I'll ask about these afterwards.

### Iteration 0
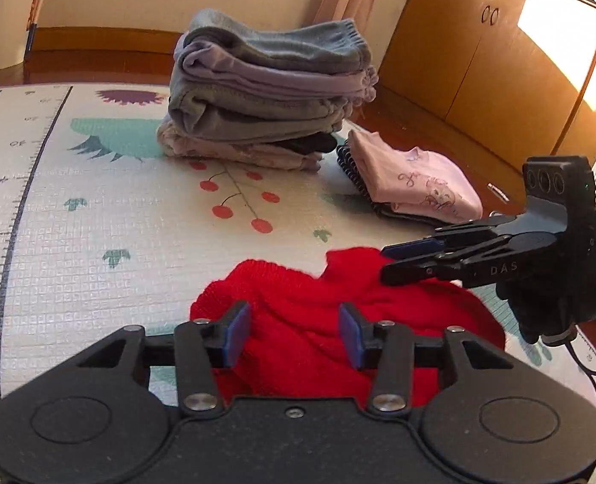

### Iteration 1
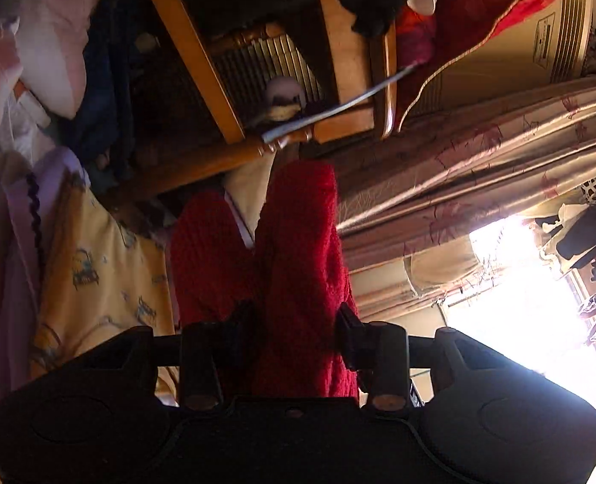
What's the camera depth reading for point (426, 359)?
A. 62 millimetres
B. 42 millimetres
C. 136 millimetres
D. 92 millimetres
D. 92 millimetres

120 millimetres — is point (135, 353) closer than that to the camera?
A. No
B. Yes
B. Yes

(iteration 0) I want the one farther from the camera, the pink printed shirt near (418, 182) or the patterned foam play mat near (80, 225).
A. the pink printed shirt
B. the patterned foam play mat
A. the pink printed shirt

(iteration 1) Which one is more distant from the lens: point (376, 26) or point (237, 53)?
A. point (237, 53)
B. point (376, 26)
A. point (237, 53)

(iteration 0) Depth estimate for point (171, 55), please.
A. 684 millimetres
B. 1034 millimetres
B. 1034 millimetres

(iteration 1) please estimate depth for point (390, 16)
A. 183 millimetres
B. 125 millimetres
A. 183 millimetres

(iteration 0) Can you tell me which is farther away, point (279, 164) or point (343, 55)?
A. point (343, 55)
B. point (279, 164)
B. point (279, 164)

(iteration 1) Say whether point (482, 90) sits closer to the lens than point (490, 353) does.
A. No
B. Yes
A. No

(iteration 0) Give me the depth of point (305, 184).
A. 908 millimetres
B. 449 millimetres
B. 449 millimetres

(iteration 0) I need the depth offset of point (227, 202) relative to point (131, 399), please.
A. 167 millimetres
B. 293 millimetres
B. 293 millimetres

